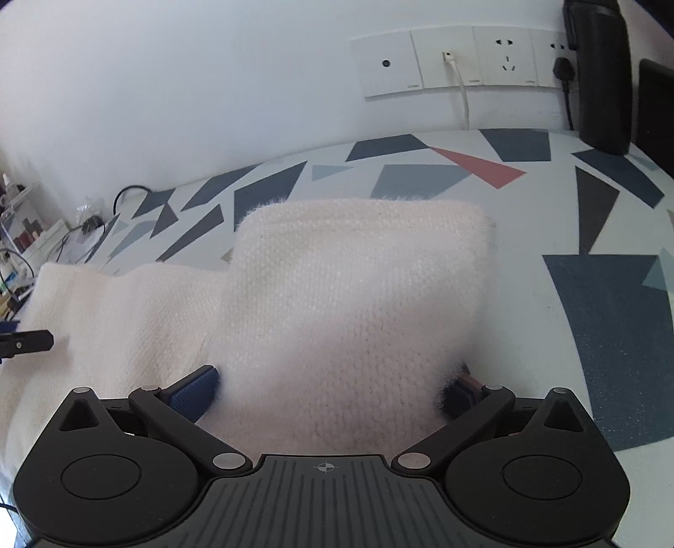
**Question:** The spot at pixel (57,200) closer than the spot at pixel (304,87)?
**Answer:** nope

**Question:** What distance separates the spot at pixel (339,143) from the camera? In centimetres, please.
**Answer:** 44.5

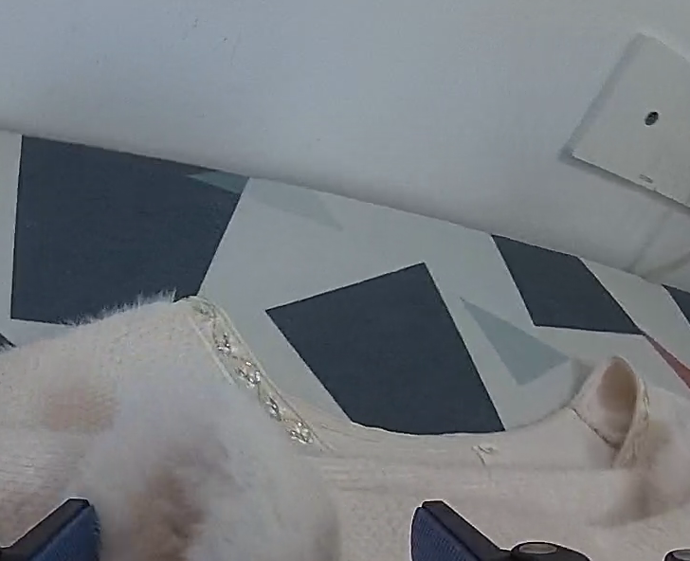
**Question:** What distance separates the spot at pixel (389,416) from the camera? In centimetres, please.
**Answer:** 26.9

